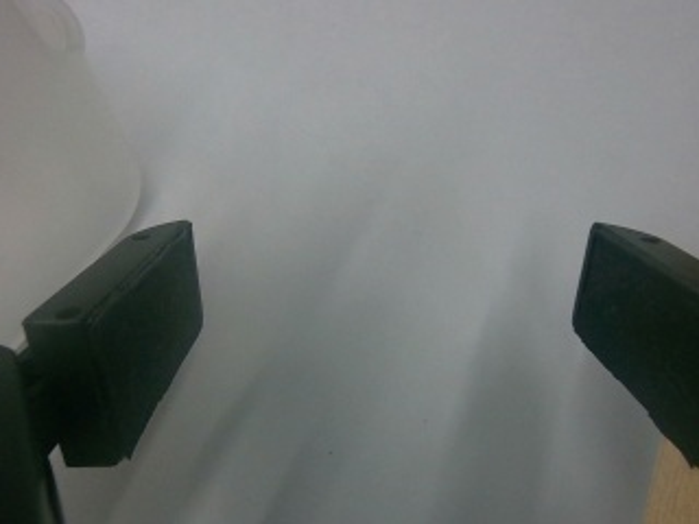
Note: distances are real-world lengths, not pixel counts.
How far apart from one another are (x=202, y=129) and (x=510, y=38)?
11.4cm

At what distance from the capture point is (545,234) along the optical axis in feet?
0.428

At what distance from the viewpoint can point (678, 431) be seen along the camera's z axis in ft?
0.242

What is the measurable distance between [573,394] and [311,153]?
99 millimetres

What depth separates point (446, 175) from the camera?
0.464ft

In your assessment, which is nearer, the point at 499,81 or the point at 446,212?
the point at 446,212

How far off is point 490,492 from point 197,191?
0.366ft

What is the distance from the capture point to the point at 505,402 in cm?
11.0

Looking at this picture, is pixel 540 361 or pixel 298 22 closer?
pixel 540 361

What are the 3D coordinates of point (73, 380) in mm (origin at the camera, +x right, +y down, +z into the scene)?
(-39, 17, 66)

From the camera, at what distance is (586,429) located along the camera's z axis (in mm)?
106

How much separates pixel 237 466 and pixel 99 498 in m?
0.031

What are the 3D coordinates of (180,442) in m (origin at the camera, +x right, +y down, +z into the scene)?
(-0.039, 0.041, 0.109)

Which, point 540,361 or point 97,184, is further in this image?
point 97,184

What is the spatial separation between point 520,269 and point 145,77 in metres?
0.140

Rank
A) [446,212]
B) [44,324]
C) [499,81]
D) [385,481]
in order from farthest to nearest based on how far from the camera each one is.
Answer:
[499,81], [446,212], [385,481], [44,324]

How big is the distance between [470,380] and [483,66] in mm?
110

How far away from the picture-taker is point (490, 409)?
110mm

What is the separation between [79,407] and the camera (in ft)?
0.221

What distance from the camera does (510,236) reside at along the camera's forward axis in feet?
0.429

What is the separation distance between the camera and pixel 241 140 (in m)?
0.151

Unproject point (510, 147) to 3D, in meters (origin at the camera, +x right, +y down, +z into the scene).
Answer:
(0.050, -0.036, 0.146)

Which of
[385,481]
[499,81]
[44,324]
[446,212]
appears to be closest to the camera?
[44,324]
